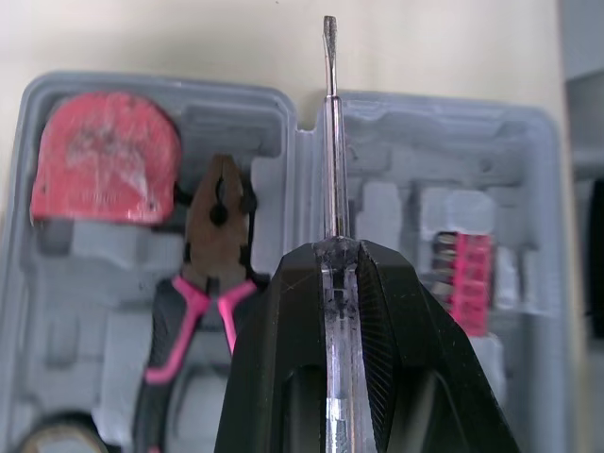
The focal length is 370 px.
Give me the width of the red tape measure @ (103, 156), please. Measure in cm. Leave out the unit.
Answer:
5.8
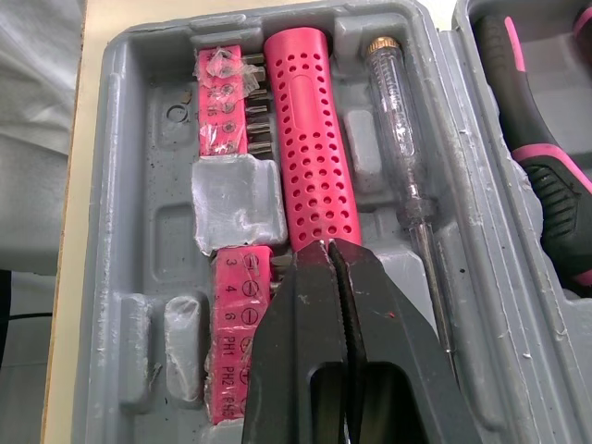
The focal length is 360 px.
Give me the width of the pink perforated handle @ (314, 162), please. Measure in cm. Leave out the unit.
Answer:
1.9
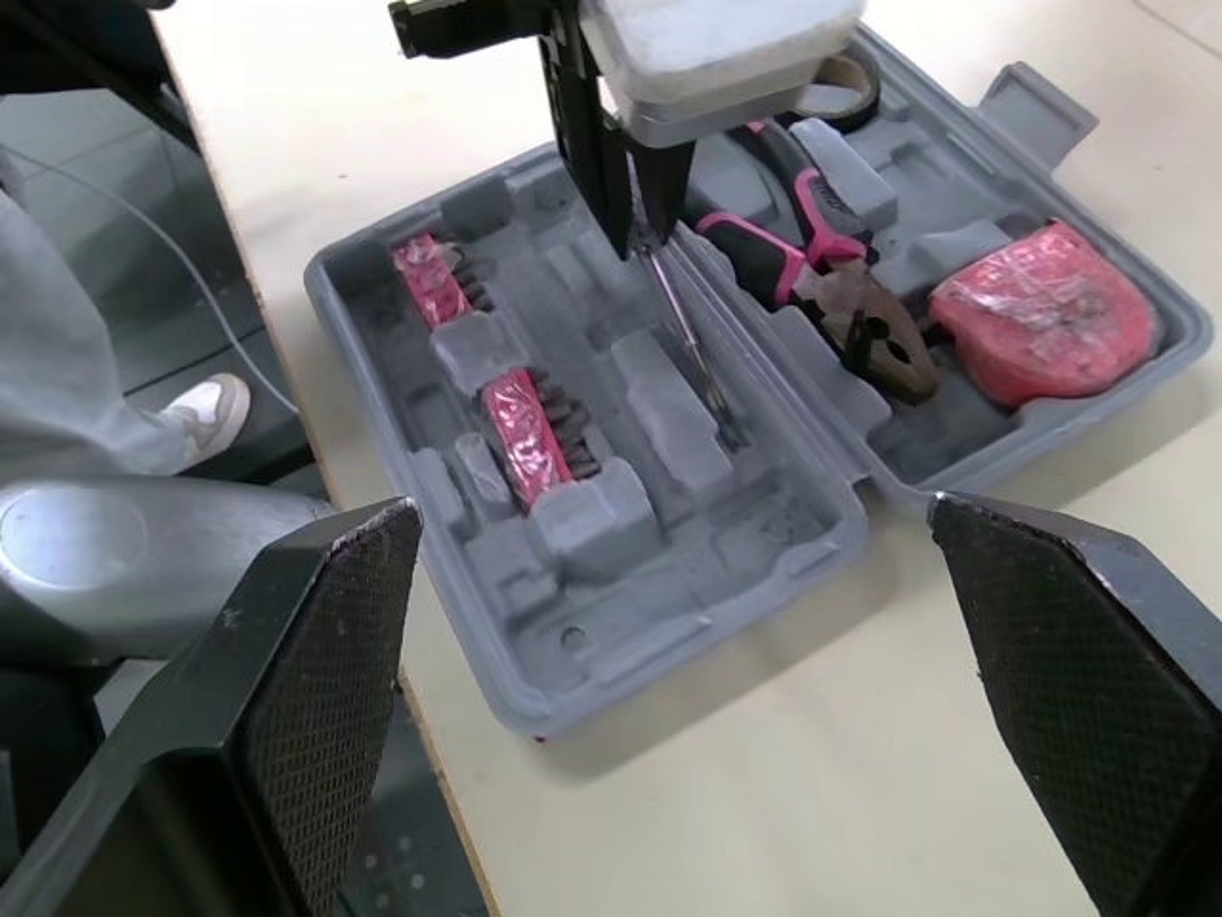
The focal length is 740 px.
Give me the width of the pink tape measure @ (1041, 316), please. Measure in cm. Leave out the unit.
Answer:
6.0
